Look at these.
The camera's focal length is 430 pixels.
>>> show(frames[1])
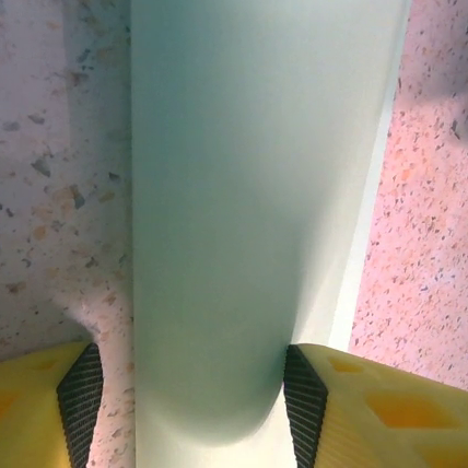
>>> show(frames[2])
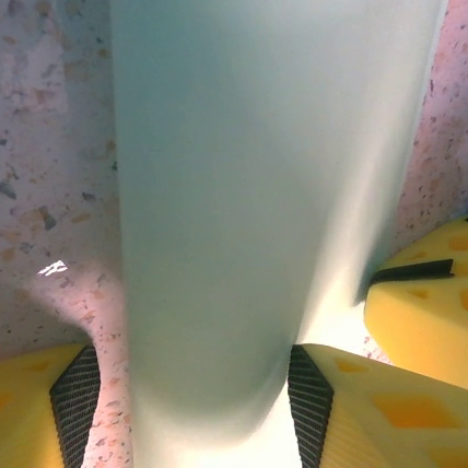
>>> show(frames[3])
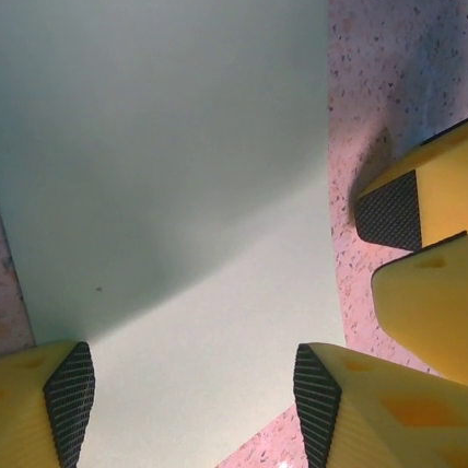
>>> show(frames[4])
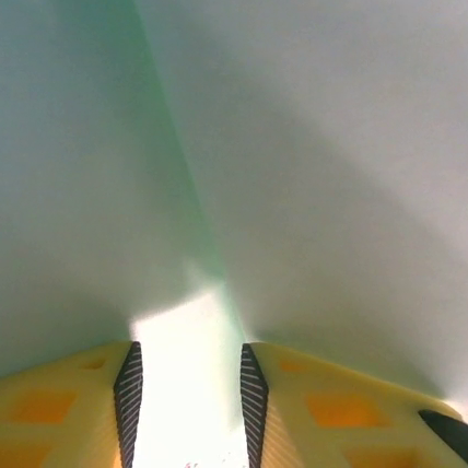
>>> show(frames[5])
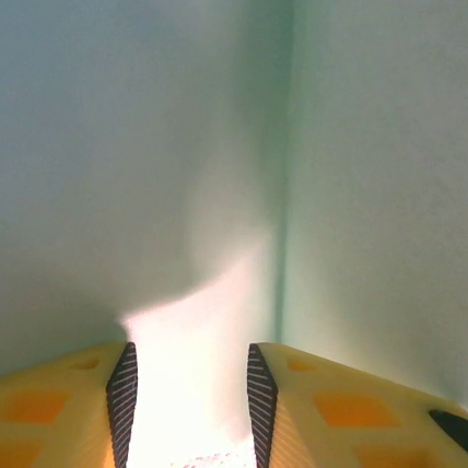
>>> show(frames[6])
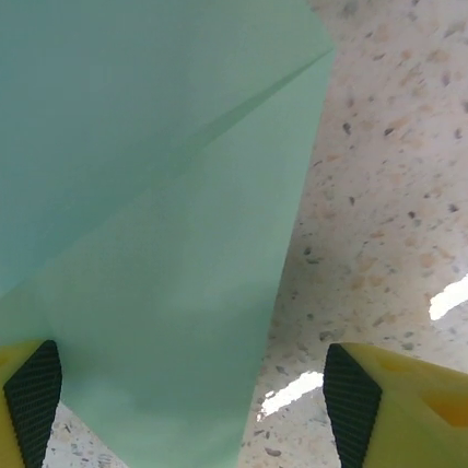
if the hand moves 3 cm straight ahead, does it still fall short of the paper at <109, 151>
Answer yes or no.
yes
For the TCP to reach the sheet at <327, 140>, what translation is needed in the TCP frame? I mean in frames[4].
right 2.2 cm; up 5.1 cm; back 0.1 cm
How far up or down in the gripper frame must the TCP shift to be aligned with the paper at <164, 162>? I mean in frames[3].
up 3.8 cm
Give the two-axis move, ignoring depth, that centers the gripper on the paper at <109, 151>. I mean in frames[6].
left 2.2 cm; up 3.3 cm
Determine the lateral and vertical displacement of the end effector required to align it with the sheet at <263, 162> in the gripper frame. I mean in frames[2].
right 1.4 cm; up 4.0 cm
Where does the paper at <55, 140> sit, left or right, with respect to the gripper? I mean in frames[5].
left
